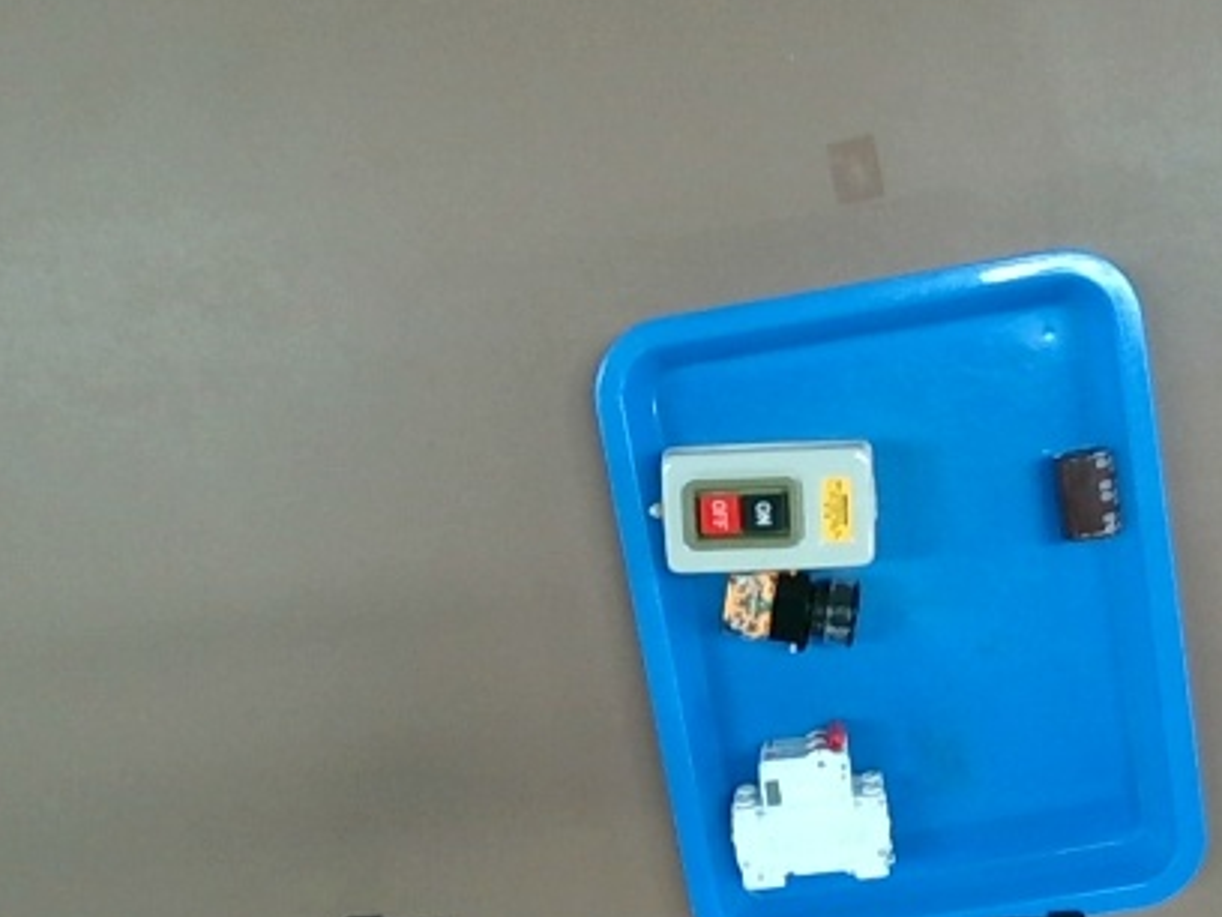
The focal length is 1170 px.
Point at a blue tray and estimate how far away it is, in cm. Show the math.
Pixel: (1013, 693)
Opposite edges: (646, 649), (1173, 567)
Apparent size = √((1173 − 646)² + (649 − 567)²) = 533 px
Physical size ≈ 26.1 cm
Depth = focal length × physical size ÷ apparent size = 1170 × 26.1 ÷ 533 = 57.3 cm
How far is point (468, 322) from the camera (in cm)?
58.2
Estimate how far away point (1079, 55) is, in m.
0.558
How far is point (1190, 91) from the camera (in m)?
0.559
